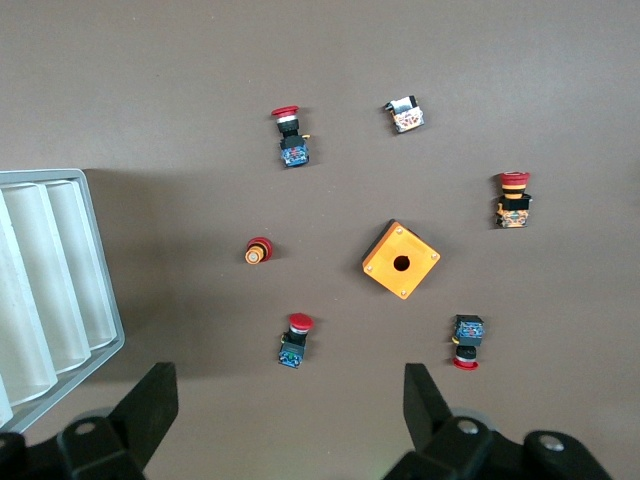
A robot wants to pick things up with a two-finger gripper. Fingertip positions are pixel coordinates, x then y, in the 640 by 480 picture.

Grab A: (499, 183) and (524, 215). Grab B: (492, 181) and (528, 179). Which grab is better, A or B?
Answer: B

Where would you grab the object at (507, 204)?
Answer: [[490, 200], [533, 198]]

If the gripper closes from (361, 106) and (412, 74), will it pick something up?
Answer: No

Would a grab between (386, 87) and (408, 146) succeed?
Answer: Yes

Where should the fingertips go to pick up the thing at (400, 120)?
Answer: [[385, 123], [423, 104]]

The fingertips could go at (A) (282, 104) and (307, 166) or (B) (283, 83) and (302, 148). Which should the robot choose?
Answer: A

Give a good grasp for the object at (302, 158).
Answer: [[273, 141], [311, 132]]

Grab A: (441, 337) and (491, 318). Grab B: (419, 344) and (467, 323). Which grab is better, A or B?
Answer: A

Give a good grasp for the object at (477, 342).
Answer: [[438, 337], [490, 340]]

